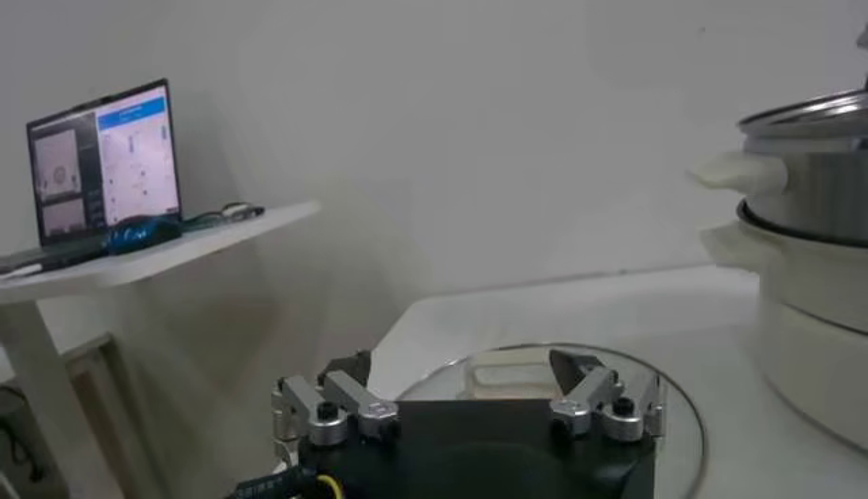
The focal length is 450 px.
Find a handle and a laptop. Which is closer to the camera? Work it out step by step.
Handle: pixel (749, 174), depth ≈ 29.9 cm
Laptop: pixel (103, 170), depth ≈ 80.1 cm
Comparison: 29.9 < 80.1
Closer to the camera: handle
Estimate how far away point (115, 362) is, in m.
1.08
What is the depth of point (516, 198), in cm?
71.2
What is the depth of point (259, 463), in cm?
103.3
